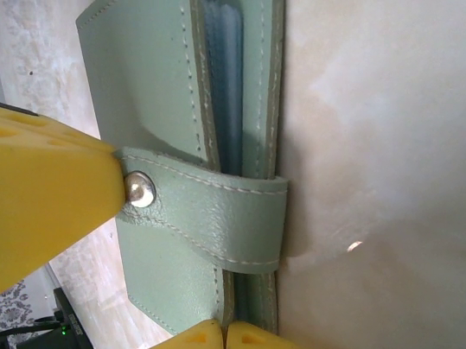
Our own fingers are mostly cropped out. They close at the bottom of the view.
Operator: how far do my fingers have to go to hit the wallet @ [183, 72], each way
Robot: Left: 0.9 centimeters, up: 6.7 centimeters and forward: 0.9 centimeters.
